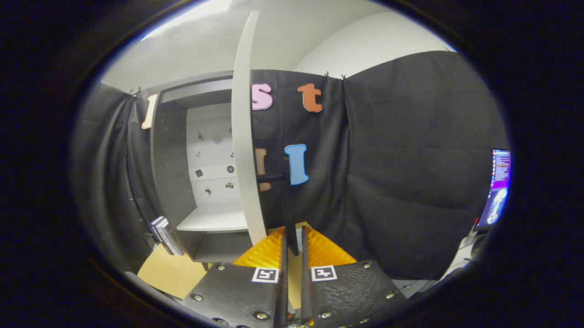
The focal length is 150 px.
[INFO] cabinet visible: True
